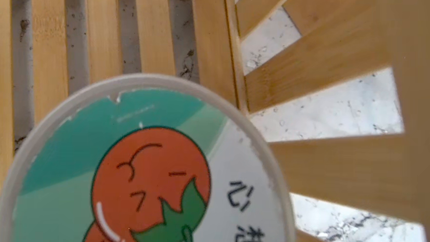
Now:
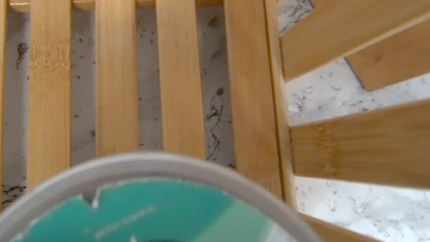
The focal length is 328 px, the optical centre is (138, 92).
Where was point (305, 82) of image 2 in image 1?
[260, 42]
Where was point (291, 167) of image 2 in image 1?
[246, 106]
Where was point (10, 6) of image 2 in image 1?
out of view
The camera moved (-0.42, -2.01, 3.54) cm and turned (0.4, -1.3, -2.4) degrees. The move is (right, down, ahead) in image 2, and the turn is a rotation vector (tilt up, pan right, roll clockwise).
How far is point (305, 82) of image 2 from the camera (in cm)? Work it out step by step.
Same point in image 1: (260, 42)
Lens distortion: small
With the camera's turn undone = (260, 42) rotated by (-0.4, 1.3, 2.4) degrees = (270, 49)
Parallax in x = 270 - 305 = -35 px
Pixels from centre = 270 - 138 = 132 px
Depth = (focal length · move right - pixels from centre · move ahead) / parallax = (328 · (-0.42) - 132 · 3.54) / (-35) = (-137.76 - 467.28) / (-35) = -605.04 / (-35) = 17.3 cm
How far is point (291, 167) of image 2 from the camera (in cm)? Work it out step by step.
Same point in image 1: (246, 106)
Lens distortion: small, but non-square pixels can throw off triangulation
Estimated depth ≈ 15.0 cm
